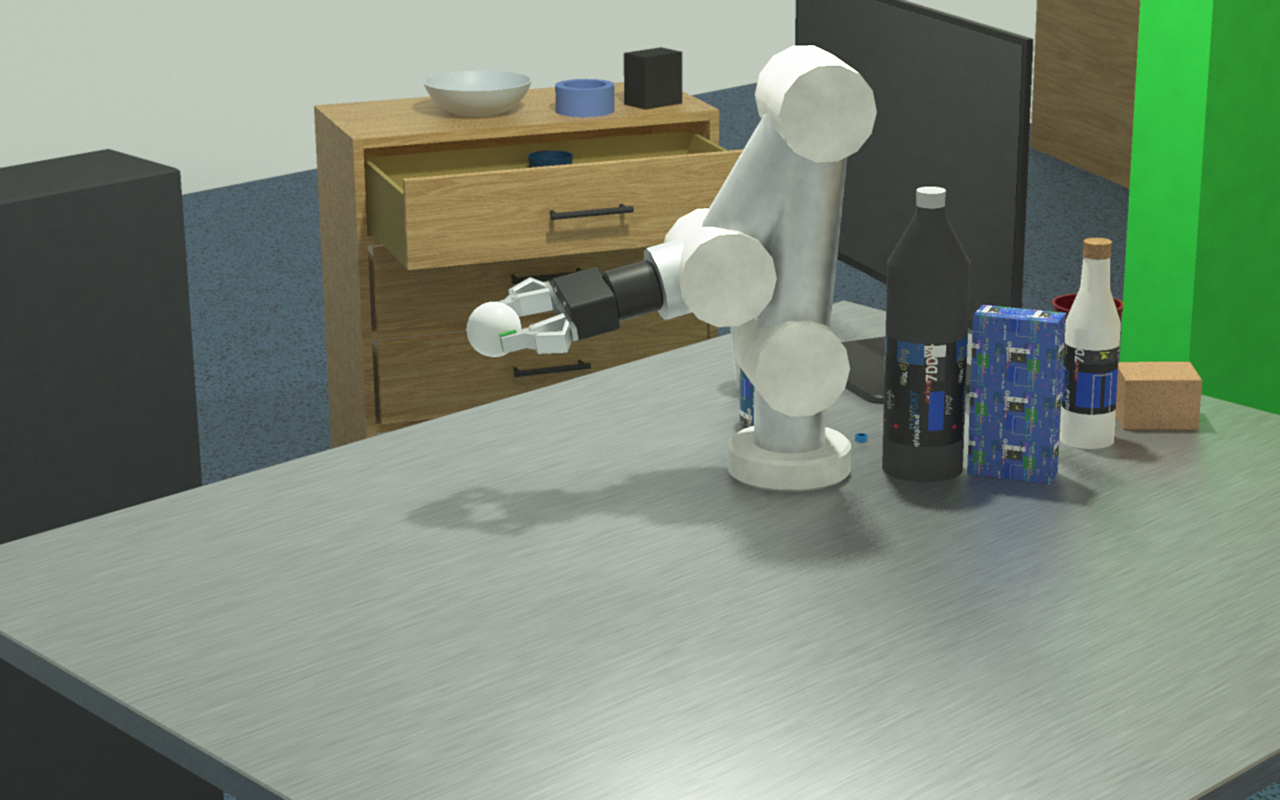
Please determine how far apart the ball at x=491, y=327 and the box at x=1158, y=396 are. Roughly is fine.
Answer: 78 cm
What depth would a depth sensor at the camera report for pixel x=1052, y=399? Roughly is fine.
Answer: 254 cm
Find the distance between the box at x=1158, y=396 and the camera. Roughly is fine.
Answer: 273 cm
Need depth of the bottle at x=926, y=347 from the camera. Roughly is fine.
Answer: 254 cm
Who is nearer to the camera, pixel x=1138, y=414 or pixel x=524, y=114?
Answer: pixel x=1138, y=414
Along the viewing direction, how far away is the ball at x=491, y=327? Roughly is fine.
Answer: 248 cm
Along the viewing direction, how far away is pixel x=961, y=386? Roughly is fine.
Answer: 257 cm
